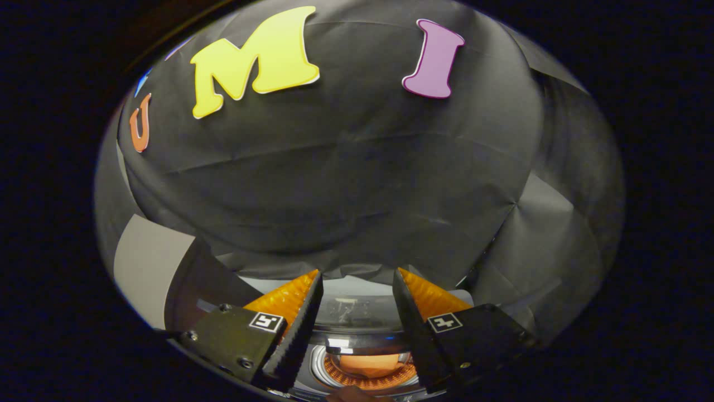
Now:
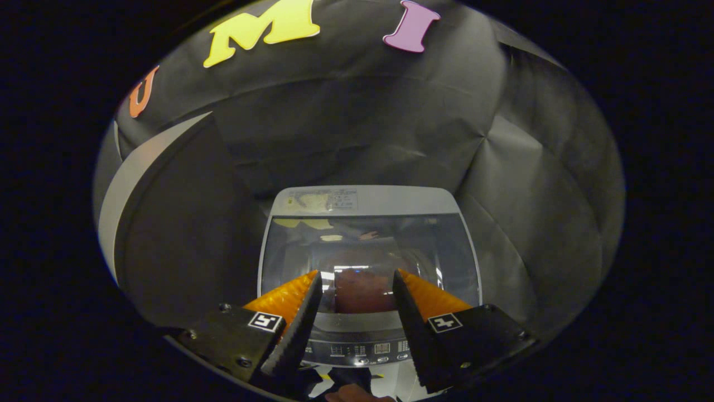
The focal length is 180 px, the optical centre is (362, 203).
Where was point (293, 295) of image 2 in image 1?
on the gripper
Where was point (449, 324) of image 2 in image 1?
on the gripper
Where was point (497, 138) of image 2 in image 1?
[527, 204]
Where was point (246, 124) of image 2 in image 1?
[254, 190]
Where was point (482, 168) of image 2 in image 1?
[507, 236]
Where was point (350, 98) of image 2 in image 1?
[366, 166]
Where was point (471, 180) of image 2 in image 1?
[495, 249]
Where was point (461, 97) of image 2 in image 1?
[492, 156]
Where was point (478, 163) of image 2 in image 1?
[506, 231]
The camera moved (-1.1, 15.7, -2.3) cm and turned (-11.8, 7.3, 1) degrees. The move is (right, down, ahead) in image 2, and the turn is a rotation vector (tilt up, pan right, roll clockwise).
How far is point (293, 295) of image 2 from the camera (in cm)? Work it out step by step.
Match in image 1: it moves with the camera, so can't triangulate
Depth by eye ≈ 10.3 cm
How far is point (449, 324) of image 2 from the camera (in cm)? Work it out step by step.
Match in image 1: it moves with the camera, so can't triangulate
Depth by eye ≈ 6.0 cm
